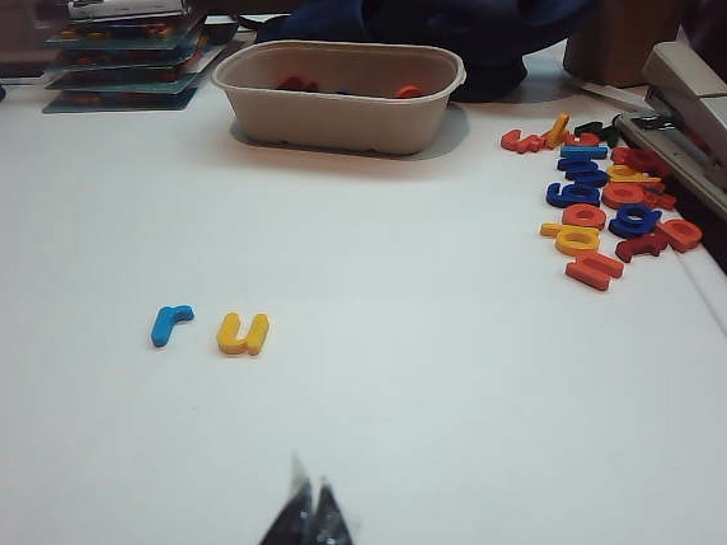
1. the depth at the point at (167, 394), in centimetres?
26.2 centimetres
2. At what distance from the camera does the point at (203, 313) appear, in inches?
12.0 inches
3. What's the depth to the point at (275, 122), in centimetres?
43.3 centimetres
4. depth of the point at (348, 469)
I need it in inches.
9.0 inches
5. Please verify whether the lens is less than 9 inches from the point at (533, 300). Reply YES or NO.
NO
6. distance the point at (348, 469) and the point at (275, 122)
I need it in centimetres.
28.6 centimetres
